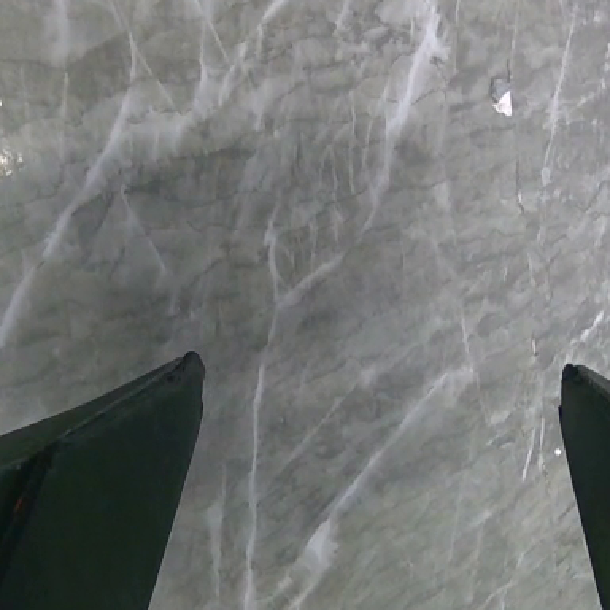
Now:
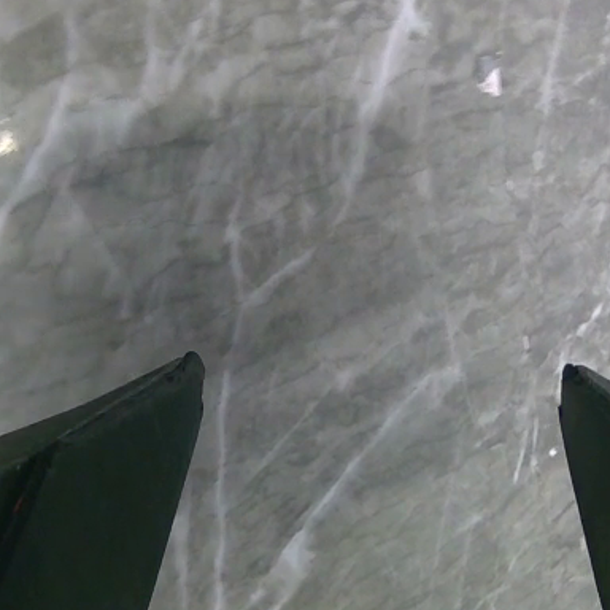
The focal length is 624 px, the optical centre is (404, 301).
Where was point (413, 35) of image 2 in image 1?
[435, 59]
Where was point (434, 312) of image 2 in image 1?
[451, 315]
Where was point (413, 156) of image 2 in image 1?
[433, 169]
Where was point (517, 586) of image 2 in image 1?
[524, 582]
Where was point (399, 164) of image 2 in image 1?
[421, 177]
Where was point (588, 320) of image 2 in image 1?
[590, 326]
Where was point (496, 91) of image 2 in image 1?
[508, 111]
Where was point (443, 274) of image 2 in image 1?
[460, 279]
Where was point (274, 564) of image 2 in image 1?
[300, 553]
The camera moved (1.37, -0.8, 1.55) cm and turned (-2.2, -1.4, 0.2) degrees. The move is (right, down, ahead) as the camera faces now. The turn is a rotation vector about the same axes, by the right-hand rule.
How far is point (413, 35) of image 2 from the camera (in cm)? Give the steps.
Match in image 1: (435, 59)
Lens distortion: small
With the camera's turn undone = (435, 59) rotated by (2.2, 1.4, -0.2) degrees = (450, 30)
Parallax in x = 450 - 413 = 37 px
Pixels from centre = 450 - 404 = 46 px
Depth = (focal length * move right - pixels from centre * move ahead) / parallax = (624 * 1.37 - 46 * 1.55) / 37 = (854.88 - 71.3) / 37 = 783.58 / 37 = 21.2 cm
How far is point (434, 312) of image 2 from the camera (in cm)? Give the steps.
Match in image 1: (451, 315)
Lens distortion: small
With the camera's turn undone = (451, 315) rotated by (2.2, 1.4, -0.2) degrees = (466, 291)
Parallax in x = 466 - 434 = 32 px
Pixels from centre = 466 - 404 = 62 px
Depth = (focal length * move right - pixels from centre * move ahead) / parallax = (624 * 1.37 - 62 * 1.55) / 32 = (854.88 - 96.1) / 32 = 758.78 / 32 = 23.7 cm
